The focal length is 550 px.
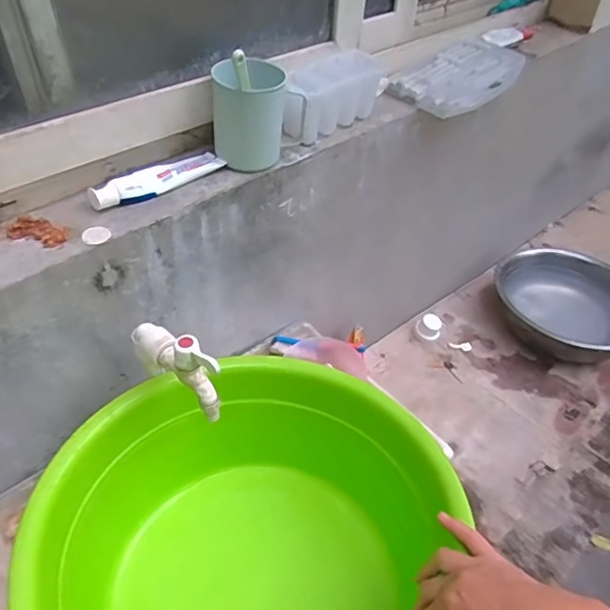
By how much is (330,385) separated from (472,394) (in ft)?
2.013

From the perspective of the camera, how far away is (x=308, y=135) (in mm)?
735

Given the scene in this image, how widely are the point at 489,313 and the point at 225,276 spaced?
0.835 m

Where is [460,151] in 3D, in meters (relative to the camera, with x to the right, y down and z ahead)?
(0.289, -0.285, 1.019)

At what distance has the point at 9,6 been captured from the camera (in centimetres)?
50.0

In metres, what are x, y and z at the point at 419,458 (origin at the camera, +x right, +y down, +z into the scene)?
(0.127, 0.171, 0.609)

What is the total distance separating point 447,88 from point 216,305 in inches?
19.95

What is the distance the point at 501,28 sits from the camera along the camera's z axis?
1093 mm

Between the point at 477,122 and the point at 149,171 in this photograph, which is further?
the point at 477,122

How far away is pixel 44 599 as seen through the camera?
18.09 inches

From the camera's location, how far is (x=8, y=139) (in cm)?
52.6

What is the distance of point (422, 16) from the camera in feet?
3.209

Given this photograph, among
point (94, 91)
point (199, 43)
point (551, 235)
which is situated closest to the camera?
point (94, 91)

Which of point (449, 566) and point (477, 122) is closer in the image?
point (449, 566)

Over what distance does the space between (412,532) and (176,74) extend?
0.576 metres

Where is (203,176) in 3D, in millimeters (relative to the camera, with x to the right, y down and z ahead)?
(-122, -154, 659)

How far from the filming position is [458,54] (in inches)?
36.45

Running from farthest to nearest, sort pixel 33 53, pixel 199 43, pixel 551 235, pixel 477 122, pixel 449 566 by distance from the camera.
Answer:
1. pixel 551 235
2. pixel 477 122
3. pixel 199 43
4. pixel 33 53
5. pixel 449 566

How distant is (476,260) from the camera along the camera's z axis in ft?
4.585

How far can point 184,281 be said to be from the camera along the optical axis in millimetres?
689

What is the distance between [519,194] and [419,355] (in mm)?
494

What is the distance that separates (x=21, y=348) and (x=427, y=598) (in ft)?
1.504

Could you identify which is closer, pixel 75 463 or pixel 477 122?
pixel 75 463
